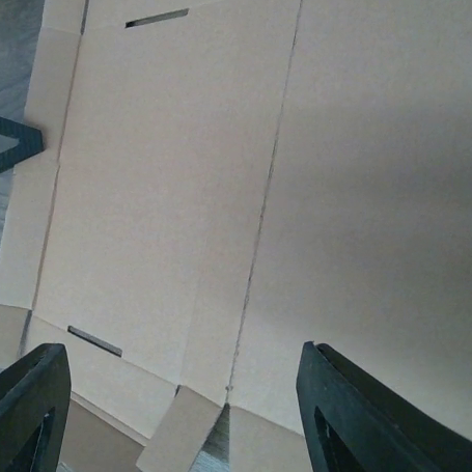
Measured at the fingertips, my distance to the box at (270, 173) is 114 millimetres.
